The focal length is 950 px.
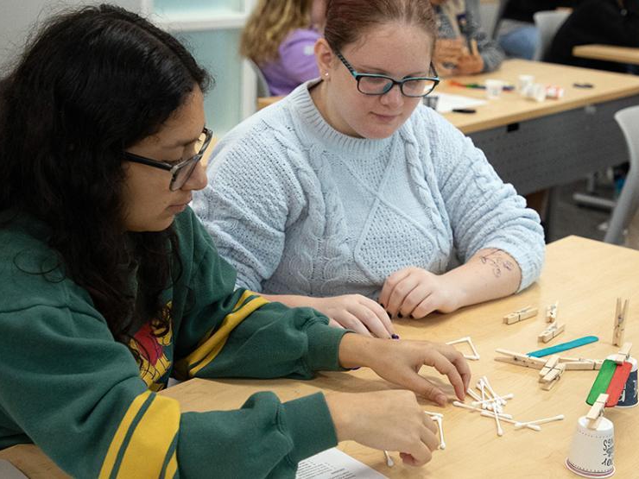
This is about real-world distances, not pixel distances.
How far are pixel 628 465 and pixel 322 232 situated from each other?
807 millimetres

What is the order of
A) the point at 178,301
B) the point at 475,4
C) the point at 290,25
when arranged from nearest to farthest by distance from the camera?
the point at 178,301 → the point at 290,25 → the point at 475,4

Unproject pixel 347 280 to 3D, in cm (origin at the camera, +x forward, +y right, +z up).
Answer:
(190, 6, -8)

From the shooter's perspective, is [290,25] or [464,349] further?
[290,25]

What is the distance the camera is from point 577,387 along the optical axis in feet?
4.90

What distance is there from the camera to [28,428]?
3.64ft

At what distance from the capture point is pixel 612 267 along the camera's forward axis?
2046 millimetres

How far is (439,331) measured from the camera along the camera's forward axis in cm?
172

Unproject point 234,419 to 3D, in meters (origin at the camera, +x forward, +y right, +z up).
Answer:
(1.16, -0.10, -0.22)

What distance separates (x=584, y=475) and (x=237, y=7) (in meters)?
3.68

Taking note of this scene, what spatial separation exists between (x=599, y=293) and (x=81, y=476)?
45.4 inches

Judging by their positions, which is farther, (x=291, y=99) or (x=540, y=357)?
(x=291, y=99)

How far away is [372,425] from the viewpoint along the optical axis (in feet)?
3.96

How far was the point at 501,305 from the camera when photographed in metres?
1.84

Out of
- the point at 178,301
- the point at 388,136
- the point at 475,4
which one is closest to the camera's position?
the point at 178,301

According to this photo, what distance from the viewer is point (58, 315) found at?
112cm

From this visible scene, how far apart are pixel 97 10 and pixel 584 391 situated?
3.00 feet

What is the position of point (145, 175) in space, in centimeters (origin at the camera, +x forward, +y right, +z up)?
(122, -22, 8)

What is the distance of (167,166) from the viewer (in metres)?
1.22

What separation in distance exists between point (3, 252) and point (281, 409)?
38 cm

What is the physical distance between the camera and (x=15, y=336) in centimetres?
109

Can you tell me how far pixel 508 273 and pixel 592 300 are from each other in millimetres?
178
